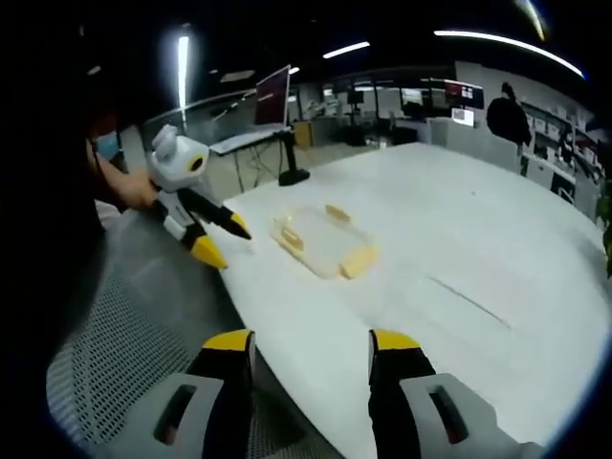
Query: When you look at this photo, can you tell me which of the two, the container located at (321,238) or the monitor located at (273,96), is positioned farther away from the camera that took it?
Result: The monitor is the farther one.
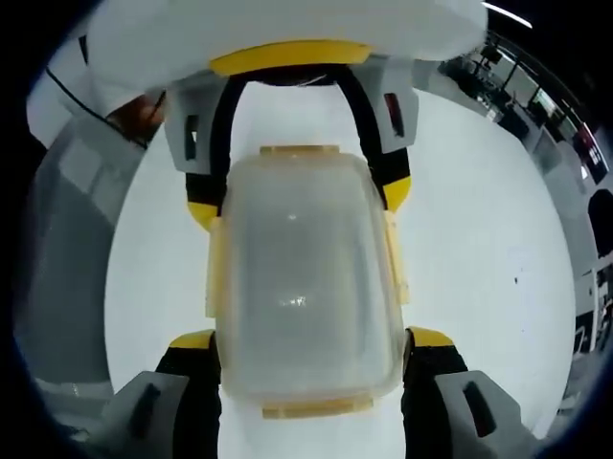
Query: When you look at this photo, can you tell me which of the two, the surface at (333,168) or the container located at (302,282), is positioned farther away from the camera that took it?
Result: The surface at (333,168) is the farther one.
